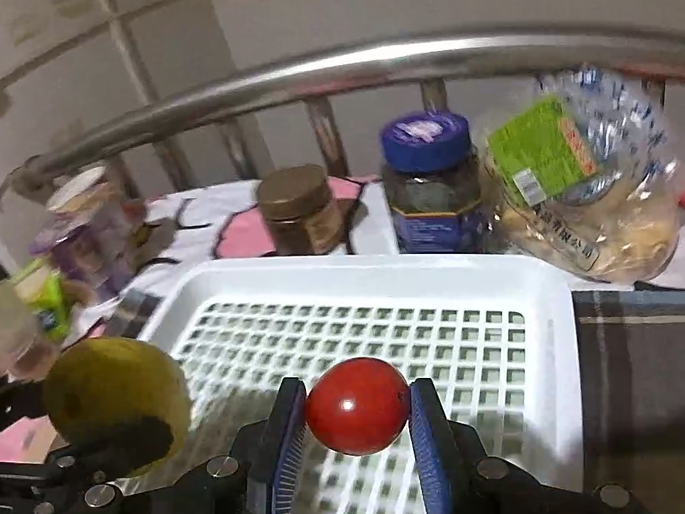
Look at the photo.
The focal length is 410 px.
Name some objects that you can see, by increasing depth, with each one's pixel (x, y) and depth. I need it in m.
jar with blue lid: [430, 180], 0.259 m
jar with brown lid: [300, 212], 0.353 m
purple package: [91, 248], 0.387 m

